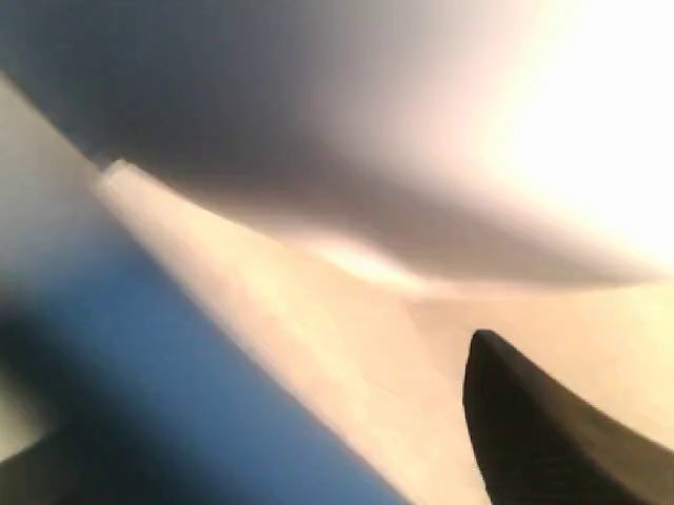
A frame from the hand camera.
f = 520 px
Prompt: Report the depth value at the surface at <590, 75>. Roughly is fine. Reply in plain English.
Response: About 213 mm.

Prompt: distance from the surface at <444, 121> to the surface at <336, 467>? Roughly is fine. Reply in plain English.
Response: I'd say 159 mm.

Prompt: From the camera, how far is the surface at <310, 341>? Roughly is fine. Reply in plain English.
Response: The camera is 239 mm from the surface at <310, 341>.

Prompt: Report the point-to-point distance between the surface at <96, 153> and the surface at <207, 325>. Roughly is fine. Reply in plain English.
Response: About 118 mm apart.

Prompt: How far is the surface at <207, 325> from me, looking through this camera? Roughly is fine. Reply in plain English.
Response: Roughly 255 mm from the viewpoint.

